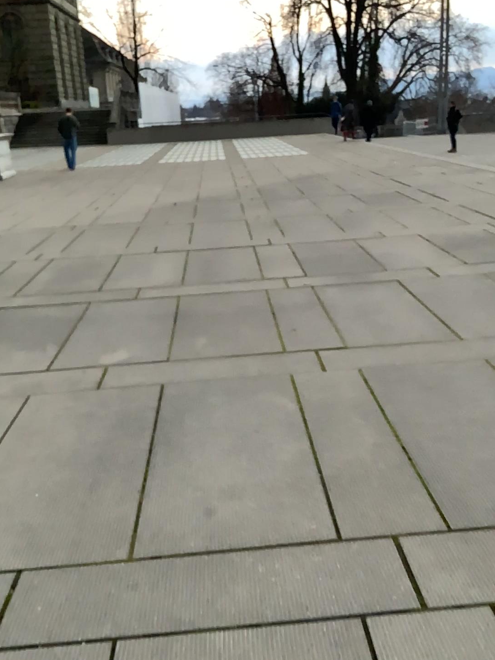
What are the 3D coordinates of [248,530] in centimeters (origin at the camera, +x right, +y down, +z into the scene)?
(0, 74, 272)

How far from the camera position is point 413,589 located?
2329mm

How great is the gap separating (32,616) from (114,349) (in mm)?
2651

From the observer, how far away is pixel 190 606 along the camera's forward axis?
2.33 m

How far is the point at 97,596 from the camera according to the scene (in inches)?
95.1

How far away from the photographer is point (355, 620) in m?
2.21

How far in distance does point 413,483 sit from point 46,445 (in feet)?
5.67

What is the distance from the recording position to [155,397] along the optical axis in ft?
13.3

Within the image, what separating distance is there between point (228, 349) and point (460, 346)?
1.47m

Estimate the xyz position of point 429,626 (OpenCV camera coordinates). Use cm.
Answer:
(54, 87, 216)

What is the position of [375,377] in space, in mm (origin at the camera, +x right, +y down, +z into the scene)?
(724, 268, 4134)

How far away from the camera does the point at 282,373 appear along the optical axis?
4284 millimetres

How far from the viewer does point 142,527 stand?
279 cm

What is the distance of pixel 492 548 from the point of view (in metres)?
2.51

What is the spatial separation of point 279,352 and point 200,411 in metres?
0.95

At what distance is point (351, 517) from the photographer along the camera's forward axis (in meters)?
2.76
